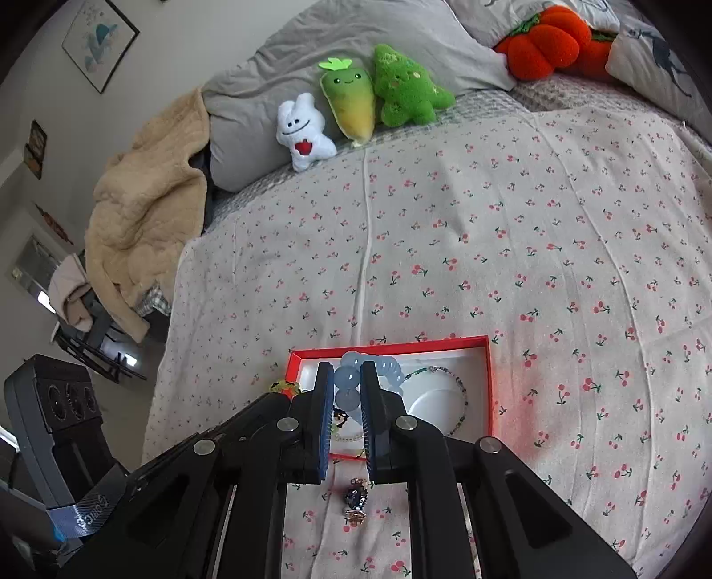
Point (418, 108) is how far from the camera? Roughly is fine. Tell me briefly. Depth: 45 centimetres.
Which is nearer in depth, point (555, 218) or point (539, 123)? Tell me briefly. Point (555, 218), by the look of it.
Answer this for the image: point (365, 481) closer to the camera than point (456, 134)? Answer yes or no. Yes.
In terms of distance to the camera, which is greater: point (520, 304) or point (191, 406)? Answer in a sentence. Point (191, 406) lies farther out.
